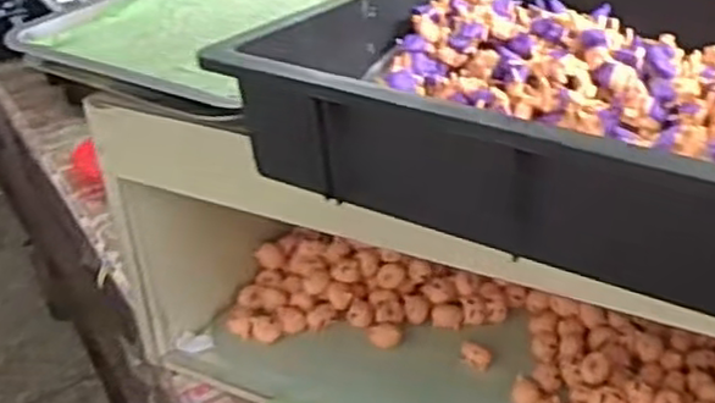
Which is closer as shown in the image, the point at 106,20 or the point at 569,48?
the point at 569,48

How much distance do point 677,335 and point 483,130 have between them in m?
0.431

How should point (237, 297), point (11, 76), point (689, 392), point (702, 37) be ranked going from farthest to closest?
point (11, 76)
point (237, 297)
point (689, 392)
point (702, 37)

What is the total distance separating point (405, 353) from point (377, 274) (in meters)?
0.093

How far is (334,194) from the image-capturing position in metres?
0.496

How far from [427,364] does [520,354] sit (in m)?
0.090

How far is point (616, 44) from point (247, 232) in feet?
1.445

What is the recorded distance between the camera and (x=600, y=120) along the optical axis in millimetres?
550

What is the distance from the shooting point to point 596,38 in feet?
1.937

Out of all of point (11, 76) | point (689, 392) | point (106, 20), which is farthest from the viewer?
point (11, 76)

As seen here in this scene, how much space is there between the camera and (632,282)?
0.403 meters

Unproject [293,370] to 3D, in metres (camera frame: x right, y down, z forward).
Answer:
(-0.055, 0.154, 0.798)

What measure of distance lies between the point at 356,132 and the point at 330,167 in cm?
3.1

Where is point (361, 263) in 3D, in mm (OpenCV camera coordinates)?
(7, 60, 839)

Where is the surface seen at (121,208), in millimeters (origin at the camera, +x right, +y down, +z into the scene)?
(-200, 3, 760)

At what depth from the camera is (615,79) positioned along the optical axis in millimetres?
565

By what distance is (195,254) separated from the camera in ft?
2.735

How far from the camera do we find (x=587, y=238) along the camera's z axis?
0.413 metres

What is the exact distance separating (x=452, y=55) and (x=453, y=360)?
0.978 feet

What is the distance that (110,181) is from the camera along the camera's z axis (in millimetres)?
743

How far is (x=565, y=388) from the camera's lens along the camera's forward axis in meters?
0.721

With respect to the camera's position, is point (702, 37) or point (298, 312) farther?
point (298, 312)

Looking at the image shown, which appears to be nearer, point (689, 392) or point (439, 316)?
point (689, 392)
